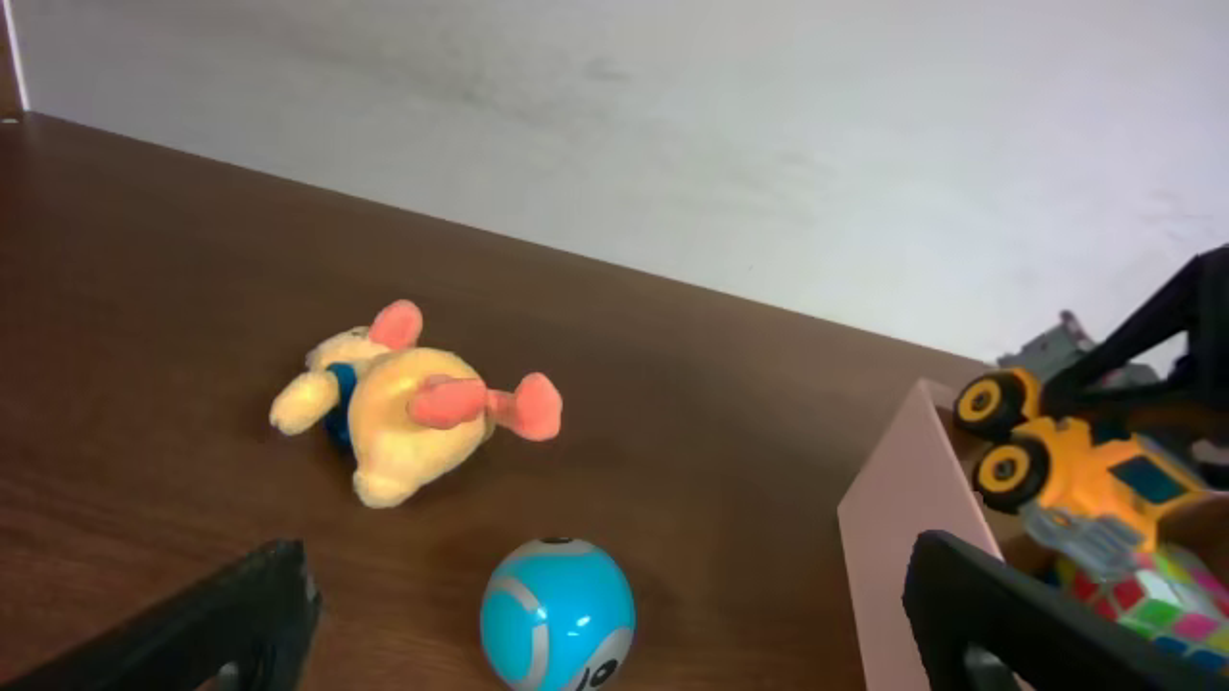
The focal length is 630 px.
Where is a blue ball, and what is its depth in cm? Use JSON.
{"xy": [557, 597], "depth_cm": 21.6}
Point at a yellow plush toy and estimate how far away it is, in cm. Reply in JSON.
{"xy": [404, 402], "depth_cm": 27.7}
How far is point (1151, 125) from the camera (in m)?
0.537
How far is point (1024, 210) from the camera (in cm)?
57.7
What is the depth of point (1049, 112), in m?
0.534
